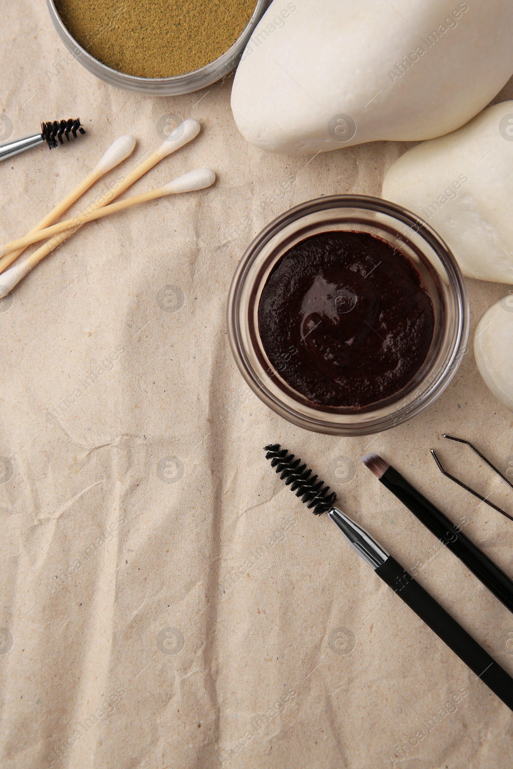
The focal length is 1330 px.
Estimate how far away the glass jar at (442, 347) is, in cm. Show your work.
Opposite edges: (226, 318), (470, 318)
Actual span: about 6.5 cm
Span in the image = 470 - 226 = 244 px
Depth = focal length * actual span / span in the image = 1330 * 6.5 / 244 = 35.4 cm
